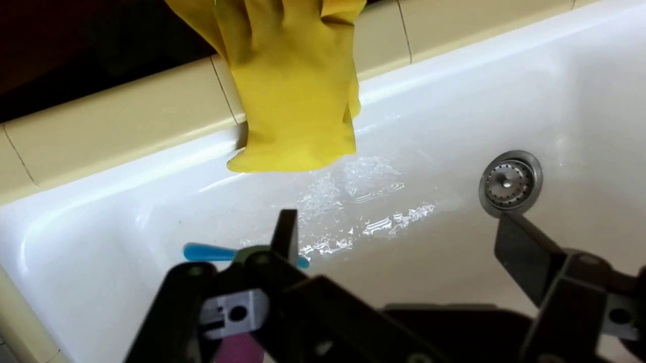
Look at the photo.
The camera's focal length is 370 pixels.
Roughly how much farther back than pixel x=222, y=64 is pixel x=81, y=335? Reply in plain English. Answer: Compared with pixel x=222, y=64, pixel x=81, y=335 is farther from the lens by 0.091 m.
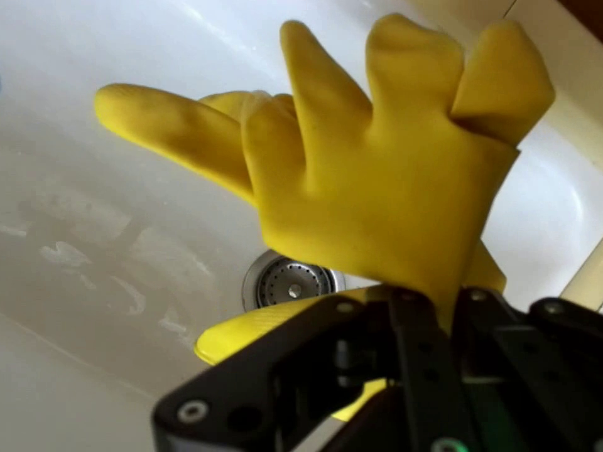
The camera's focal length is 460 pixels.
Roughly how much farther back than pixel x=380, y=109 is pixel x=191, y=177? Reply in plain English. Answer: Compared with pixel x=380, y=109, pixel x=191, y=177 is farther from the lens by 0.325 m.
